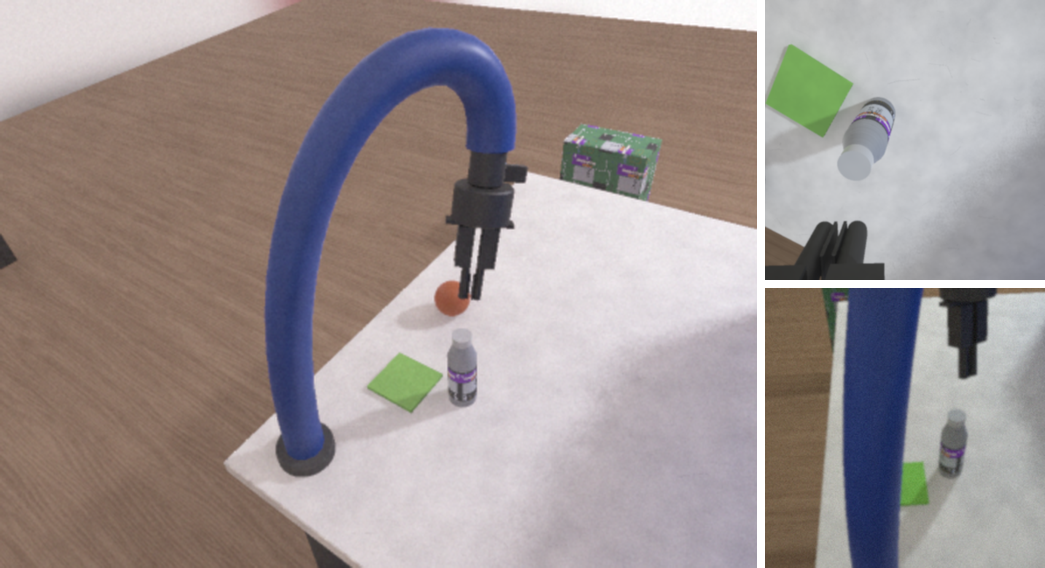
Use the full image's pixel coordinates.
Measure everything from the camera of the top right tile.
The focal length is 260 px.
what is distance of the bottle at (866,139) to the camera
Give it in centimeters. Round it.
In this image, the depth of the bottle at (866,139) is roughly 23 cm.
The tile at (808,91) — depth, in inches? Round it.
The distance from the camera to the tile at (808,91) is 13 in.
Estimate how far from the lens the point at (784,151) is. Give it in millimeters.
From the lens, the point at (784,151) is about 380 mm away.
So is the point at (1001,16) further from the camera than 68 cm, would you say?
no
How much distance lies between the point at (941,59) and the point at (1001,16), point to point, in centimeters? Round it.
The vector from the point at (941,59) to the point at (1001,16) has a length of 8 cm.
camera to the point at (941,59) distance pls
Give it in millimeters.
The camera is separated from the point at (941,59) by 312 mm.
